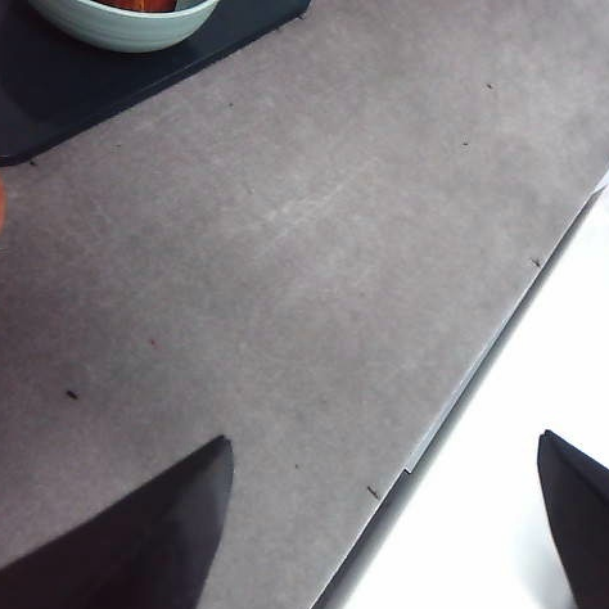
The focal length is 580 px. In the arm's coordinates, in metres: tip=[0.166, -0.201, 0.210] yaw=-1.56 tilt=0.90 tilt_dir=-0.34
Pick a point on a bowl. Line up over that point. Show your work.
Bowl: at (104, 26)
Spot straight below the gripper: (231, 536)
Error right in the image ≈ -0.101 m
Error up in the image ≈ 0.226 m
Image right, in the arm's axes = (cos(yaw), sin(yaw)) = (cos(-1.56), sin(-1.56)) = (0.011, -1.000)
Image up, in the arm's axes = (-sin(yaw), cos(yaw)) = (1.000, 0.011)
Move = error right × image right + error up × image up = -0.101 × (0.011, -1.000) + 0.226 × (1.000, 0.011) = (0.225, 0.103) m
Goal = tip + move = (0.166, -0.201) + (0.225, 0.103) = (0.391, -0.098) m
Distance to move = √(0.225² + 0.103²) = 0.247 m
Lined up to begin with (within 0.02 m)? 0.247 ≥ 0.02, so no
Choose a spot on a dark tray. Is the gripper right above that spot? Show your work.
Dark tray: at (39, 86)
Spot straight below the gripper: (231, 536)
Error right in the image ≈ -0.131 m
Error up in the image ≈ 0.215 m
Image right, in the arm's axes = (cos(yaw), sin(yaw)) = (cos(-1.56), sin(-1.56)) = (0.011, -1.000)
Image up, in the arm's axes = (-sin(yaw), cos(yaw)) = (1.000, 0.011)
Move = error right × image right + error up × image up = -0.131 × (0.011, -1.000) + 0.215 × (1.000, 0.011) = (0.214, 0.133) m
Goal = tip + move = (0.166, -0.201) + (0.214, 0.133) = (0.380, -0.068) m
Distance to move = √(0.214² + 0.133²) = 0.252 m
Lined up (within 0.02 m)? 0.252 ≥ 0.02, so no
